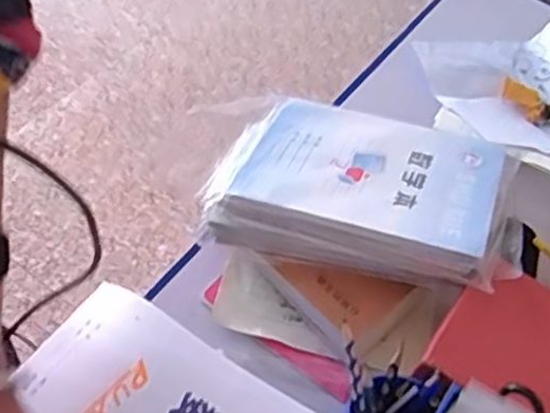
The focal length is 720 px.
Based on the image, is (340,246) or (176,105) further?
(176,105)

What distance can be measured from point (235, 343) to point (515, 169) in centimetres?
29.4

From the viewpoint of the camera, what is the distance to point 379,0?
162.4cm

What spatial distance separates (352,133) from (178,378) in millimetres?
255

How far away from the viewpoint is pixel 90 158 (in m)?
1.36

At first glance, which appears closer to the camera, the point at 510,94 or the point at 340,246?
the point at 340,246

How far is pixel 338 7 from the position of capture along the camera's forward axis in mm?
1620

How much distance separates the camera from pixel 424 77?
755 millimetres

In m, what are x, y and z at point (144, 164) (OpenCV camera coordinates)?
(-0.243, -0.080, 1.373)

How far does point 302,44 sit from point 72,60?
0.48 metres

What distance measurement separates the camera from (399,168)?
0.61 meters

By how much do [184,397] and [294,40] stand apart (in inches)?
45.30

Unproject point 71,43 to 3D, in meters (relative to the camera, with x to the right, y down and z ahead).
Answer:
(-0.419, -0.337, 1.515)

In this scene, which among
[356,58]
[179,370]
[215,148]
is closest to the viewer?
[179,370]

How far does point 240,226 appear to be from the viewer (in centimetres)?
57.8

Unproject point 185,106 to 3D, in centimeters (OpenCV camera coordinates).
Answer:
(-17.8, -20.1, 145.6)

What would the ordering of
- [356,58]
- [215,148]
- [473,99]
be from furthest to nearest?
[356,58] → [215,148] → [473,99]

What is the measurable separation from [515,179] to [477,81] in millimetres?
160

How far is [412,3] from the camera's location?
5.370 ft

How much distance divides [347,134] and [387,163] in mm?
50

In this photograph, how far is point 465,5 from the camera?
84.8 centimetres

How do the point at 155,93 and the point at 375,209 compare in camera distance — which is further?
the point at 155,93

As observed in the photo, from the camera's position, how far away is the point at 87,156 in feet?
4.49
